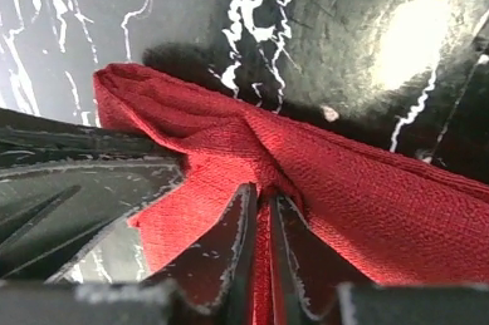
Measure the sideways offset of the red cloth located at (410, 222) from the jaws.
Estimate: 0.035m to the right.
